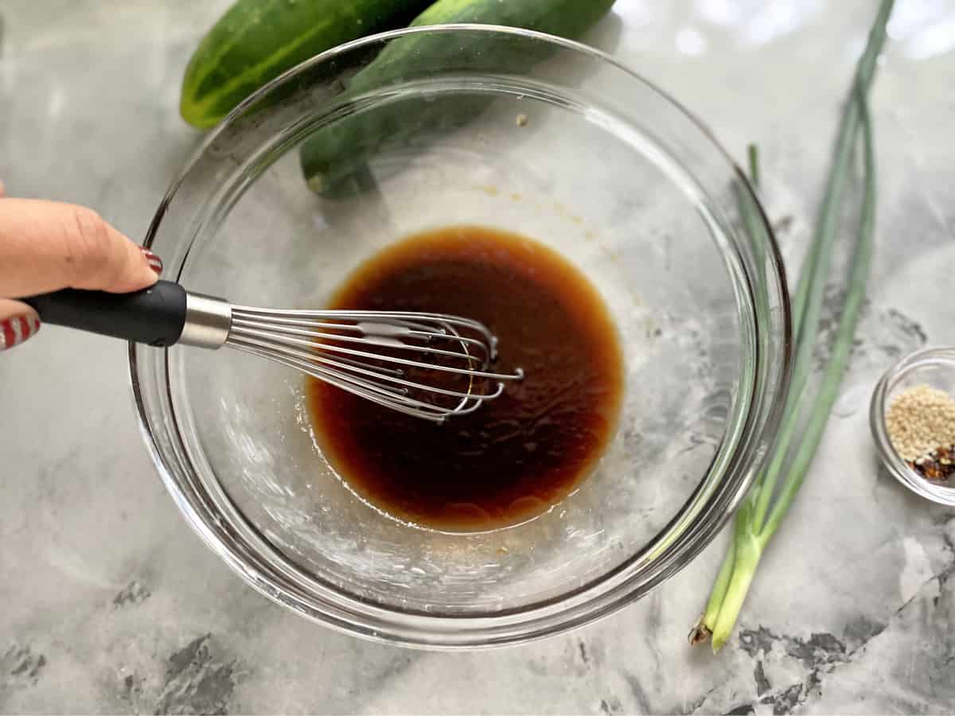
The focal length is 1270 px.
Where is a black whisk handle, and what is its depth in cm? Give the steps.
Position in the image: (118, 311)
Edge pixels: (23, 300), (185, 315)
Size in pixels = √((185 - 23)² + (315 - 300)²) = 163 px
Physical size ≈ 4.9 cm
Distance from the camera = focal length · physical size / size in pixels = 1270 · 4.9 / 163 = 38.2 cm
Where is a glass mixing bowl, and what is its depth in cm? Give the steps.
Position in the image: (512, 178)
Edge pixels: (149, 436), (765, 221)
Size in pixels = √((765 - 149)² + (436 - 221)²) = 652 px
Physical size ≈ 24.2 cm
Distance from the camera = focal length · physical size / size in pixels = 1270 · 24.2 / 652 = 47.1 cm
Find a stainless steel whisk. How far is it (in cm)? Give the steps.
Position in the image: (309, 342)
Edge pixels: (27, 300), (520, 376)
Size in pixels = √((520 - 27)² + (376 - 300)²) = 499 px
Physical size ≈ 17.8 cm
Distance from the camera = focal length · physical size / size in pixels = 1270 · 17.8 / 499 = 45.3 cm
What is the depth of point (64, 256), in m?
0.353
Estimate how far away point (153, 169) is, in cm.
50.1
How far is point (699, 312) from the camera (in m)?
0.484
